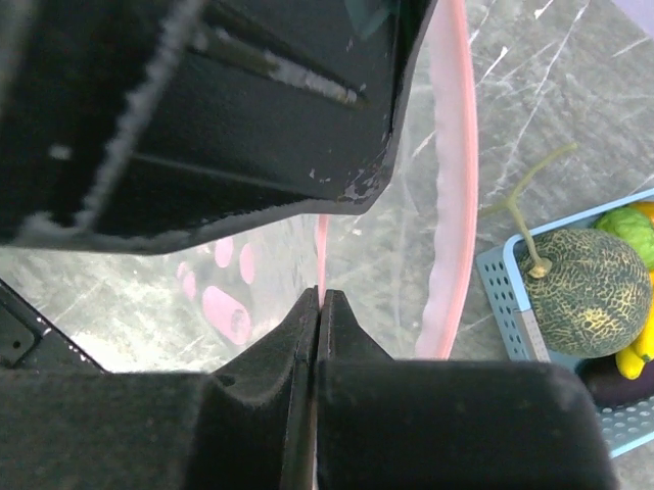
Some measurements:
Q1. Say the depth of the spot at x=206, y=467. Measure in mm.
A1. around 36 mm

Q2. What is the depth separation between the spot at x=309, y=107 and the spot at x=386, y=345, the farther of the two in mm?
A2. around 374 mm

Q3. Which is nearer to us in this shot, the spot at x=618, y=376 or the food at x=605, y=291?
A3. the food at x=605, y=291

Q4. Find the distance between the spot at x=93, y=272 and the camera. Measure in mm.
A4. around 419 mm

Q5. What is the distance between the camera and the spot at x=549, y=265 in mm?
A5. around 387 mm

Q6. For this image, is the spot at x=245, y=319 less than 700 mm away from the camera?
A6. yep

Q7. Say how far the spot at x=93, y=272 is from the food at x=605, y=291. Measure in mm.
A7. around 450 mm

